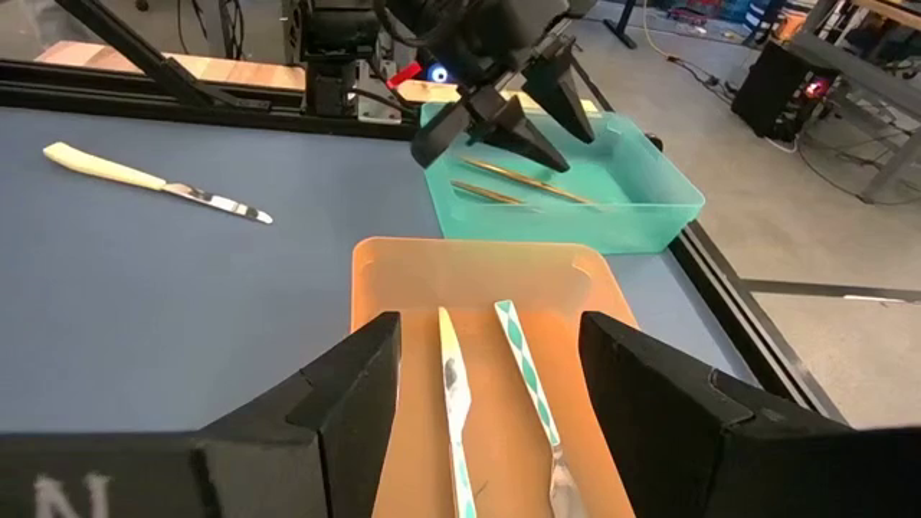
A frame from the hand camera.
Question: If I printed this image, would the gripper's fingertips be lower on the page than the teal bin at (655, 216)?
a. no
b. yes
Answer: b

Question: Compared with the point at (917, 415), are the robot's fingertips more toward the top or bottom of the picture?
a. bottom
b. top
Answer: b

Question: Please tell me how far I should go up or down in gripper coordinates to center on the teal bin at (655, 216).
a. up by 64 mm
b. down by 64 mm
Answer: b

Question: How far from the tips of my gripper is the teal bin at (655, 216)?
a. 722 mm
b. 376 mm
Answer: b

